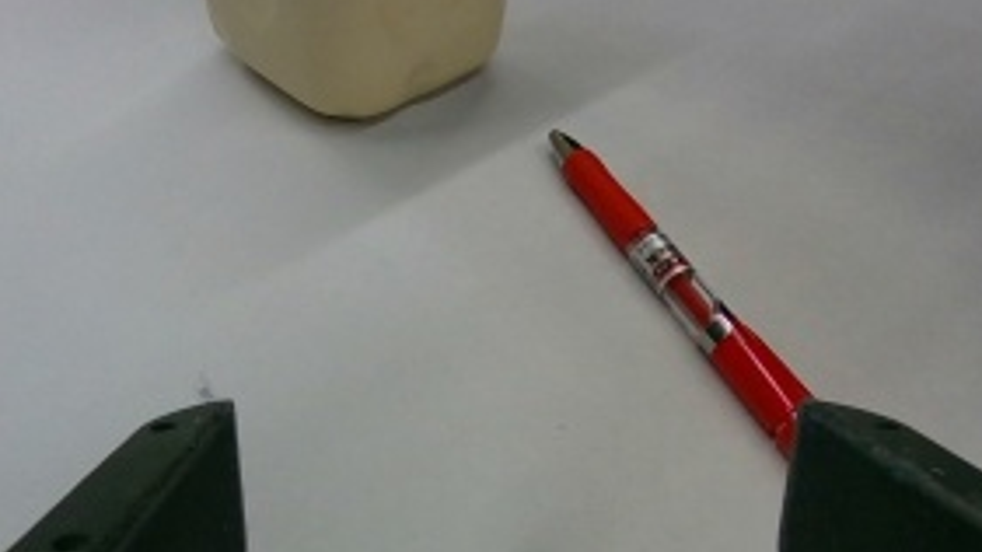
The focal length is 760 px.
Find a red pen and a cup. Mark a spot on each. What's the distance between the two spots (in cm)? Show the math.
Red pen: at (679, 288), depth: about 20.7 cm
Cup: at (354, 33), depth: about 22.1 cm
Gap across the image: about 11.9 cm
Depth gap = 22.1 - 20.7 = 1.4 cm
Distance = sqrt(gap across the image^2 + depth gap^2) = sqrt(11.9^2 + 1.4^2) = 12.0 cm
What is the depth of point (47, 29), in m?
0.282
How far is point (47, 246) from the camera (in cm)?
21.4
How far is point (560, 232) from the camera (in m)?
0.231
